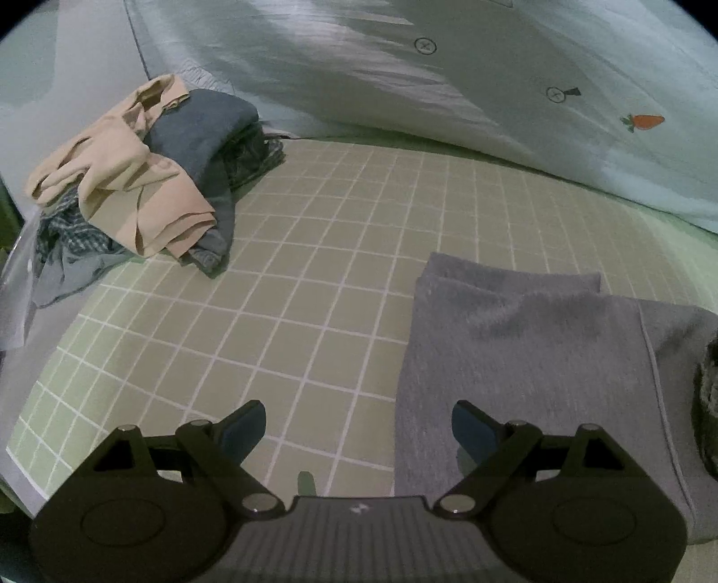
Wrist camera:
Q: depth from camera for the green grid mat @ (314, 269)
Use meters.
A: 0.290 m
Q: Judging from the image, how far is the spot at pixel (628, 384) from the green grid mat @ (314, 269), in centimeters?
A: 28.1 cm
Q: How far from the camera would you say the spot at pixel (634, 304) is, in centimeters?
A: 23.9 cm
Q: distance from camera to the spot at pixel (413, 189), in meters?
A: 0.369 m
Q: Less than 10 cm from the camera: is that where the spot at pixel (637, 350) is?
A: No
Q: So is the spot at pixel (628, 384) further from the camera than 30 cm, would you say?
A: No
